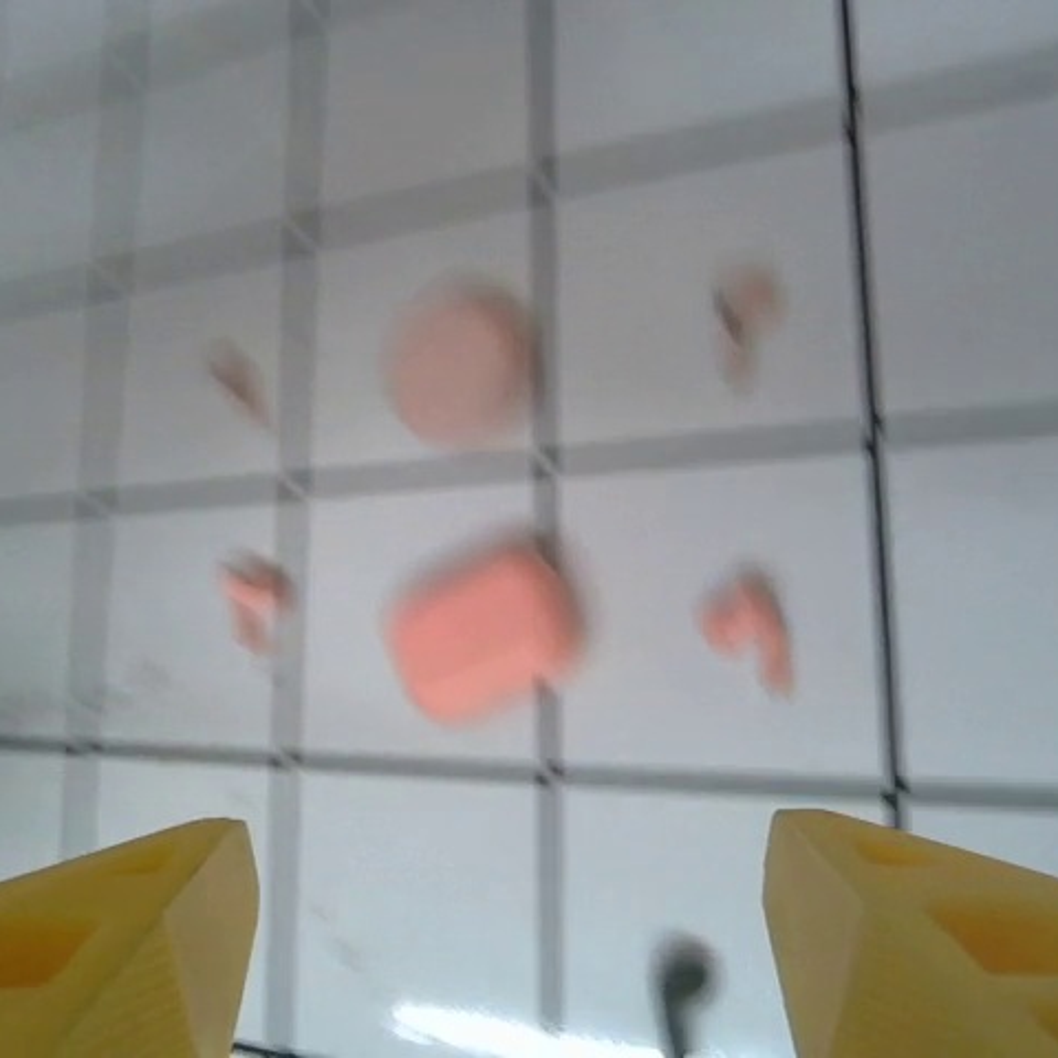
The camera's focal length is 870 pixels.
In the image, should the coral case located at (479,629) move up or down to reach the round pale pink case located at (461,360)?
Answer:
up
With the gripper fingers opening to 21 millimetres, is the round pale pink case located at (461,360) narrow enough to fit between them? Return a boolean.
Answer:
false
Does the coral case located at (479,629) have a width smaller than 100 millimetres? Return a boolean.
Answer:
true
